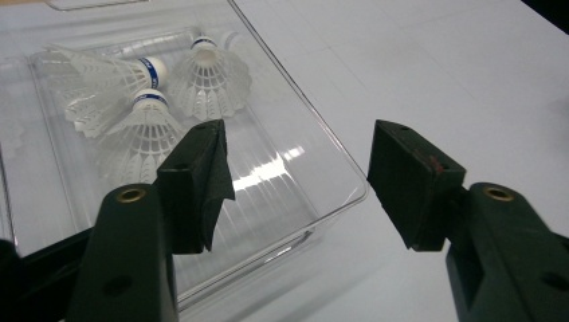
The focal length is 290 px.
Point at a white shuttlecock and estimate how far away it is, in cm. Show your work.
Location: (210, 79)
Edges: (178, 64), (243, 105)
Size in pixels = √((243 - 178)² + (105 - 64)²) = 77 px
Physical size ≈ 6.2 cm
Distance = focal length × physical size / size in pixels = 290 × 6.2 / 77 = 23.4 cm
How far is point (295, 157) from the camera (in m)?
0.24
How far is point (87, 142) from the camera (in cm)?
21.6
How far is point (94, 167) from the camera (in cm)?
20.8
